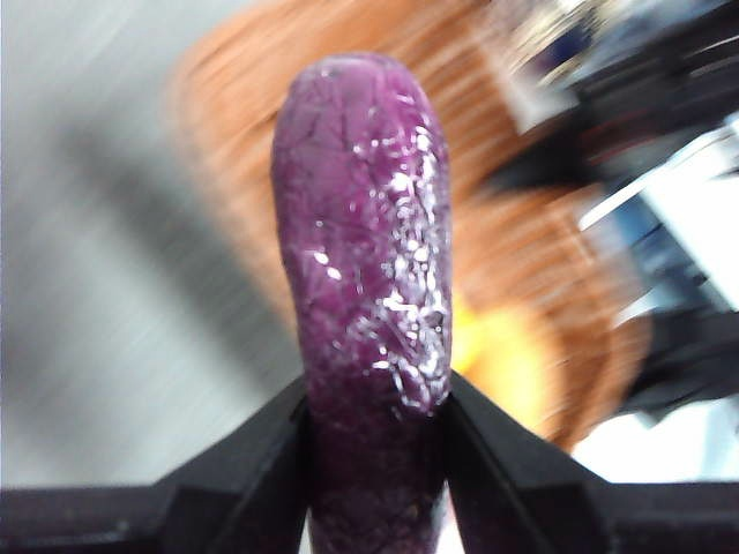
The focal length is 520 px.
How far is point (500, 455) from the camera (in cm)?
8.7
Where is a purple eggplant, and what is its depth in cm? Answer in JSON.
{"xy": [360, 166], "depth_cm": 8.8}
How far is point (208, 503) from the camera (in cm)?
6.6
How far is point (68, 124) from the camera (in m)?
0.332
